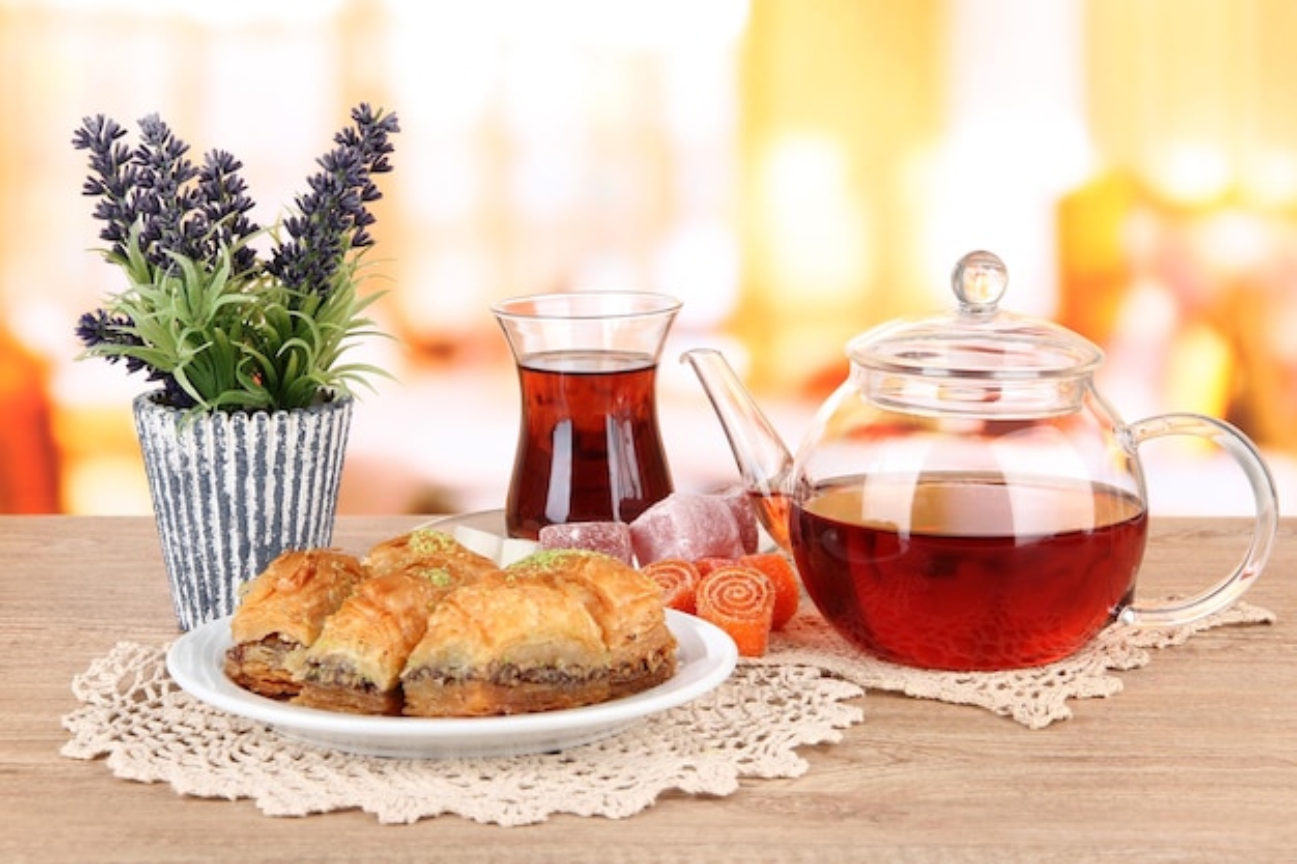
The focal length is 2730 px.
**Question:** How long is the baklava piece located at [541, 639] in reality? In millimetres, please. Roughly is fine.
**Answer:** My estimate is 75 mm.

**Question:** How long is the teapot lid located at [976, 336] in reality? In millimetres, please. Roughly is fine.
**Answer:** My estimate is 76 mm.

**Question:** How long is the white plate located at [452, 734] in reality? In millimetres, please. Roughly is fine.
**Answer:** My estimate is 155 mm.

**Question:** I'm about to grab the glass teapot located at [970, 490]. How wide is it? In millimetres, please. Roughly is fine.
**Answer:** Maybe 172 mm.

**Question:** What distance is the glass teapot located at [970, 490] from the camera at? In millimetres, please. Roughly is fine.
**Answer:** I'd say 838 mm.

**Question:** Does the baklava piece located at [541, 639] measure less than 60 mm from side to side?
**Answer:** yes

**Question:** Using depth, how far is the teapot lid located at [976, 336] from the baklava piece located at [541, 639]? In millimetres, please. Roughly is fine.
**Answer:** I get 182 mm.

